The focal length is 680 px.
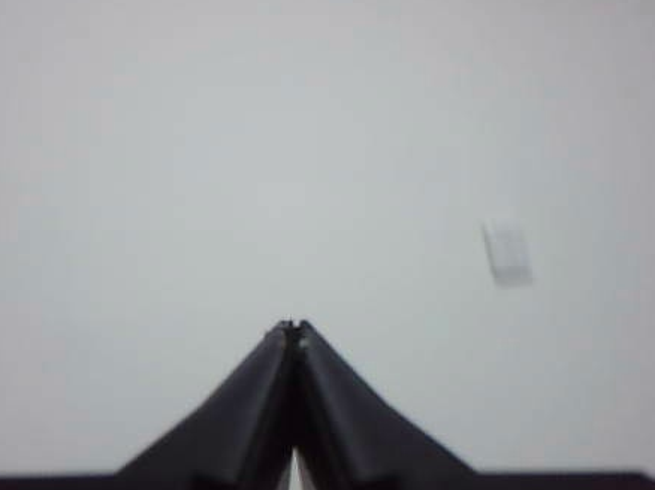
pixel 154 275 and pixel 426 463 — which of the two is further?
pixel 154 275

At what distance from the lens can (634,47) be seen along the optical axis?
49.41 inches

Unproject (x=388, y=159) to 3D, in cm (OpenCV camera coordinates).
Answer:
(8.8, -12.5, 98.5)

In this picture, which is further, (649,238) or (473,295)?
(649,238)

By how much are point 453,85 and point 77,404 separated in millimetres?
712

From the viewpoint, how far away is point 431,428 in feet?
3.075

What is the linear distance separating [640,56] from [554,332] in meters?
0.561

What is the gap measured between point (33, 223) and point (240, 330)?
0.270m

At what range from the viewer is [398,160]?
39.10 inches

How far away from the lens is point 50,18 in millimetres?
789

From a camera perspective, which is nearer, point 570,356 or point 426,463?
point 426,463

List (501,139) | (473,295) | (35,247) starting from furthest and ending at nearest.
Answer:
1. (501,139)
2. (473,295)
3. (35,247)

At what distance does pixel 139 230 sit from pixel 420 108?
1.547ft

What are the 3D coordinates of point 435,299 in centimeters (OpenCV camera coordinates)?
(15.3, 7.7, 98.0)

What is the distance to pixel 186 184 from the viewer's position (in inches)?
32.81

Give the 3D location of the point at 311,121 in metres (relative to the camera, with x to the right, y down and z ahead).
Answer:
(-0.022, -0.172, 0.937)

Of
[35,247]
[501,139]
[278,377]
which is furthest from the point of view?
[501,139]

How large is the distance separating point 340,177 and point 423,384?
1.005 ft

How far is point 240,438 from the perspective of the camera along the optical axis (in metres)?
0.088

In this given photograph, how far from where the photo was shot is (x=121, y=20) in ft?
2.725

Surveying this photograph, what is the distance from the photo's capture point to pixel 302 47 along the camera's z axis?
0.951 metres

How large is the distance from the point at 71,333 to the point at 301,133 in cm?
39.7

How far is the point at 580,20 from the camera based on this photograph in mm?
1208
